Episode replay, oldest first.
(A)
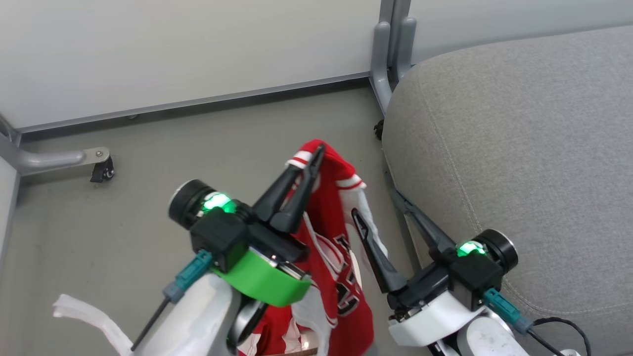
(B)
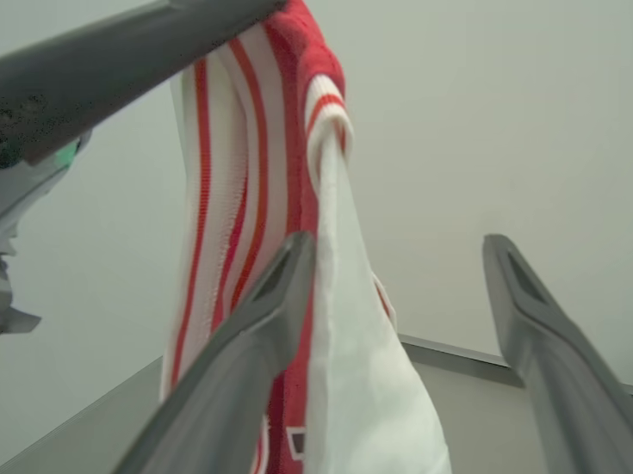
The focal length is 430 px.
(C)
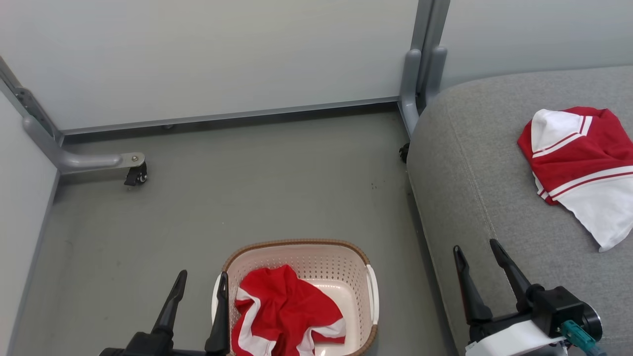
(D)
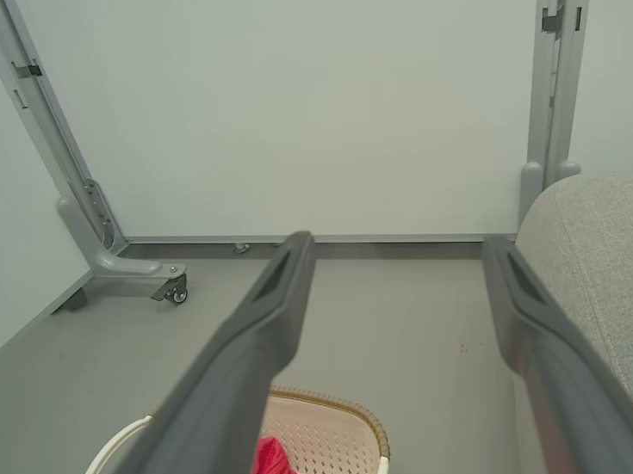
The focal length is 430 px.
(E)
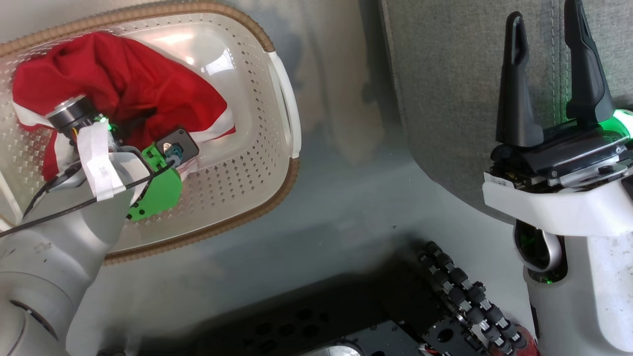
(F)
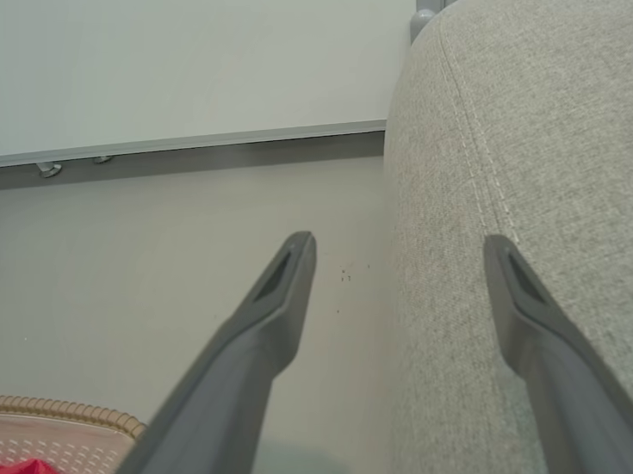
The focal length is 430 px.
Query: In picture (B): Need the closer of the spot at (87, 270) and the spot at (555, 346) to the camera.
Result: The spot at (555, 346) sits closer.
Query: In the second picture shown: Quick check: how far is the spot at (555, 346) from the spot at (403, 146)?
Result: roughly 748 mm
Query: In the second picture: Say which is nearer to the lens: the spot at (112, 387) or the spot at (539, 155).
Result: The spot at (539, 155) is nearer the lens.
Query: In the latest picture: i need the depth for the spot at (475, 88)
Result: Maybe 183 mm.
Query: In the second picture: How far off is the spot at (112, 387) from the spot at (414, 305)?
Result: Best guess: 603 mm.
